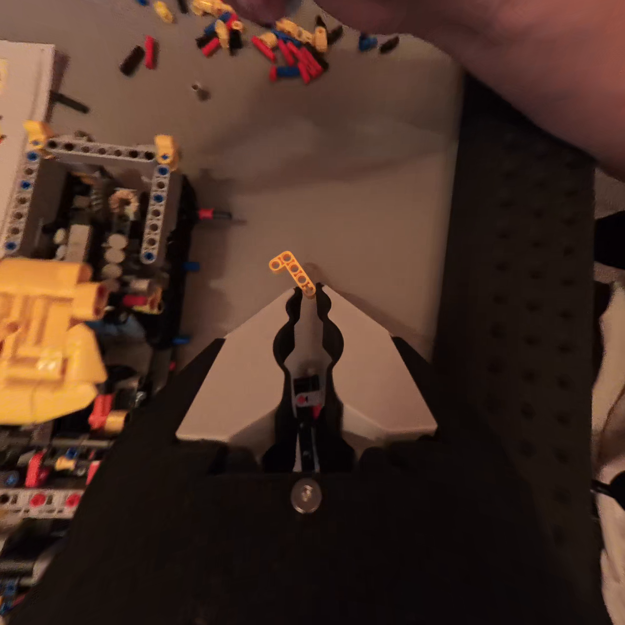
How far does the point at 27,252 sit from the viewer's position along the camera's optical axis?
13.4 cm

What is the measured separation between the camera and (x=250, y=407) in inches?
2.78

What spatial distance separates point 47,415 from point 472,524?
139 millimetres

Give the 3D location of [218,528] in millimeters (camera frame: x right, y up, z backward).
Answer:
(-16, -37, -45)

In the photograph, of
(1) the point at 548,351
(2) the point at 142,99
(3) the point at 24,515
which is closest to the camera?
(3) the point at 24,515

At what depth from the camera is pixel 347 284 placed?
0.594ft

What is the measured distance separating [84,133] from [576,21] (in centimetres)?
25.9

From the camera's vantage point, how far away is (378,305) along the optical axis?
0.592ft

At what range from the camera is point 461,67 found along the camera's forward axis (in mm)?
213

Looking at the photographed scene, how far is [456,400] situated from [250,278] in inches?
5.54

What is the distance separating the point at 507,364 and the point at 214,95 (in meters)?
0.273

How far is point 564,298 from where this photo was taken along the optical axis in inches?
6.61

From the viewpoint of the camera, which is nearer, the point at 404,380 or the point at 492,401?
the point at 404,380

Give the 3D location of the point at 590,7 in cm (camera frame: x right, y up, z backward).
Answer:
(12.4, 13.6, -11.7)

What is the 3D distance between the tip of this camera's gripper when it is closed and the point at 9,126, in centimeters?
23.5

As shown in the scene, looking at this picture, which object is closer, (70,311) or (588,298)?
(70,311)

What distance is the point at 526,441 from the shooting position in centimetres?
15.3

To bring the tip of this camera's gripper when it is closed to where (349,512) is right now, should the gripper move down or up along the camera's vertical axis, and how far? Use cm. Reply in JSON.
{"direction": "down", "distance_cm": 5.1}

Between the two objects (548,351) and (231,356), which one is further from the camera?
(548,351)

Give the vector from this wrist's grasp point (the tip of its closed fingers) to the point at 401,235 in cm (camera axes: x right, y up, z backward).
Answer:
(6.4, 4.1, -3.6)

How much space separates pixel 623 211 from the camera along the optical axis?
12.58 inches

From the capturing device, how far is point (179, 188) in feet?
0.508

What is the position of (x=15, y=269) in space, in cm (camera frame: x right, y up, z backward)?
(-11.9, 1.7, -10.5)

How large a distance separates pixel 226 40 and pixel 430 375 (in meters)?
0.269

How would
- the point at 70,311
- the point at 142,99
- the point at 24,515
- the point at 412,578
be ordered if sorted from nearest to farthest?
1. the point at 412,578
2. the point at 70,311
3. the point at 24,515
4. the point at 142,99

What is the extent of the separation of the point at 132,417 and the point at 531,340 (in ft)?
0.762

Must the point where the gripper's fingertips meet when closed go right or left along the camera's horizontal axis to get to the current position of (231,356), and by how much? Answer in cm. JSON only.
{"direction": "left", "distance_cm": 2.7}
